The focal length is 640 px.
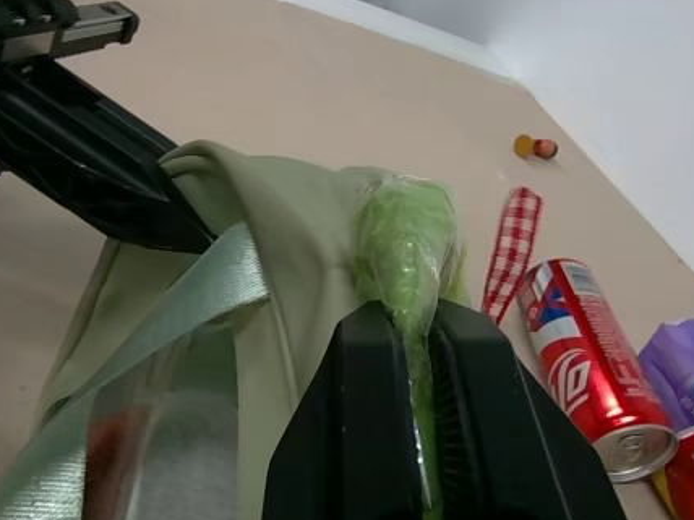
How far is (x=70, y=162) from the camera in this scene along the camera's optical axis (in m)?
0.16

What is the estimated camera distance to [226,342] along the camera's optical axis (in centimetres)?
13.4

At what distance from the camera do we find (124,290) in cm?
17.3

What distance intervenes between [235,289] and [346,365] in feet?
0.19

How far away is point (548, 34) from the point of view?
883mm

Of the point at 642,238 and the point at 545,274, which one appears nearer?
the point at 545,274

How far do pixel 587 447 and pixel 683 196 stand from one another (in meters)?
0.73

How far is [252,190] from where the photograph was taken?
13.3cm

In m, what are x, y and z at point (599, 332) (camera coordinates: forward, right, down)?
(0.392, 0.154, 0.044)

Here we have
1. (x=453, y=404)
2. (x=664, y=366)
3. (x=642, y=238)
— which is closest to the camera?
(x=453, y=404)

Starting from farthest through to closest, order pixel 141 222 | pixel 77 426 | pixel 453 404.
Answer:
pixel 141 222 > pixel 77 426 > pixel 453 404

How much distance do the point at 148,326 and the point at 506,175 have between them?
22.14 inches

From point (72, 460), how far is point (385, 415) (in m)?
0.09

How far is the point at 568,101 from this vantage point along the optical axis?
0.85 metres

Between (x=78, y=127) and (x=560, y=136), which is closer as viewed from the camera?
(x=78, y=127)

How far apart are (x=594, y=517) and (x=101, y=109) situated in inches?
6.00

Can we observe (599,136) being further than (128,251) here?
Yes

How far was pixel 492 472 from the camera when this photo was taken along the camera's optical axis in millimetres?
62

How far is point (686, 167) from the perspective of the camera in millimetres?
702

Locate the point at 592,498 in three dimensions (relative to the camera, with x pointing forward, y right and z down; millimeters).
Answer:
(62, 24, 23)

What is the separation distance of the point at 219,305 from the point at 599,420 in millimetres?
289

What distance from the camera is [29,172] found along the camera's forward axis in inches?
6.42

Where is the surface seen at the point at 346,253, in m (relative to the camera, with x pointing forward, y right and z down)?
(0.113, 0.000, -0.001)
